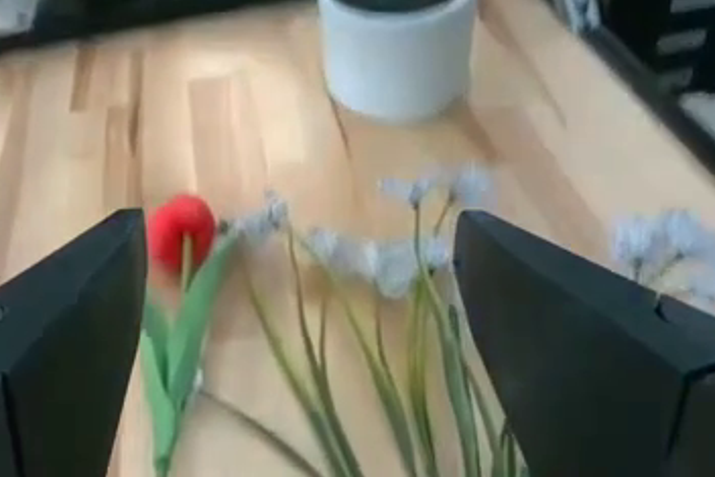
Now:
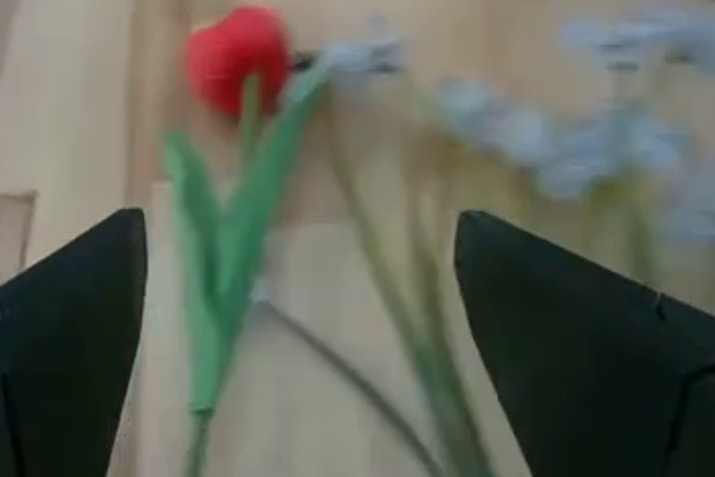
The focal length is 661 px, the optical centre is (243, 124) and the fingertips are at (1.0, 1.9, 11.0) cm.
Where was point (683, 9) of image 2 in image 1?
[474, 171]
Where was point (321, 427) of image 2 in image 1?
[250, 475]
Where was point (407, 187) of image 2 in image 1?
[300, 307]
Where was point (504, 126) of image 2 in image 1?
[356, 257]
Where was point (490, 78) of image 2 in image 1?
[351, 230]
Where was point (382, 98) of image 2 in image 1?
[278, 249]
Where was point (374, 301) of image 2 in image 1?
[281, 384]
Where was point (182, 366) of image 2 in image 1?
[147, 433]
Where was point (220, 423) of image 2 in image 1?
[175, 473]
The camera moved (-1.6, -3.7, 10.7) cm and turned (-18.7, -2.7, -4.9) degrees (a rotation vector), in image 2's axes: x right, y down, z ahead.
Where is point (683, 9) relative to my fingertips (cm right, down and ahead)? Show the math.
Same point in image 1: (474, 171)
Lens distortion: small
Corrected for the turn = (474, 171) rotated by (18.7, 2.7, 4.9) degrees = (521, -27)
Shift in x = 521 - 683 = -162 px
Pixels from centre = 521 - 243 = 278 px
Depth = (focal length * move right - pixels from centre * move ahead) / shift = (661 * (-1.6) - 278 * 10.7) / (-162) = (-1057.6 - 2974.6) / (-162) = -4032.2 / (-162) = 24.9 cm
Right of the camera: about 16.8 cm
Down from the camera: about -4.4 cm
Offset = (right, down, depth) - fingertips = (16.8, -4.4, 24.9) - (1.0, 1.9, 11.0) = (15.8, -6.3, 13.9) cm
Between the fingers? no
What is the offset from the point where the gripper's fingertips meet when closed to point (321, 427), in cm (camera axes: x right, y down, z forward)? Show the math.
Same point in image 1: (250, 475)
Lens distortion: small
Corrected for the turn = (250, 475) rotated by (18.7, 2.7, 4.9) degrees = (261, 233)
Shift in y = 233 - 427 = -194 px
Pixels from centre = 233 - 124 = 109 px
Depth = (focal length * move down - pixels from centre * move ahead) / shift = (661 * (-3.7) - 109 * 10.7) / (-194) = (-2445.7 - 1166.3) / (-194) = -3612 / (-194) = 18.6 cm
Right of the camera = (x - centre x) * depth / focal length = (321 - 243) * 18.6 / 661 = 2.2 cm
Down from the camera = (y - centre y) * depth / focal length = (427 - 124) * 18.6 / 661 = 8.5 cm
Offset = (right, down, depth) - fingertips = (2.2, 8.5, 18.6) - (1.0, 1.9, 11.0) = (1.2, 6.6, 7.6) cm
Between the fingers? no
